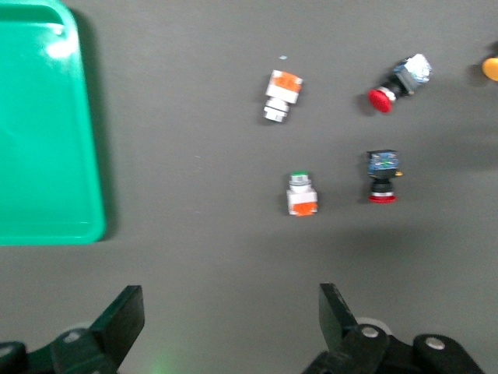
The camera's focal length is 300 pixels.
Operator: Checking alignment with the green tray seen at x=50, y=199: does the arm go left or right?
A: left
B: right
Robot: A
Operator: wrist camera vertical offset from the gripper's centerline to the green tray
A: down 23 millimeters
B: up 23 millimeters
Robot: B
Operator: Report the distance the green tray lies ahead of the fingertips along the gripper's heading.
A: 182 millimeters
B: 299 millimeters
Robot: B
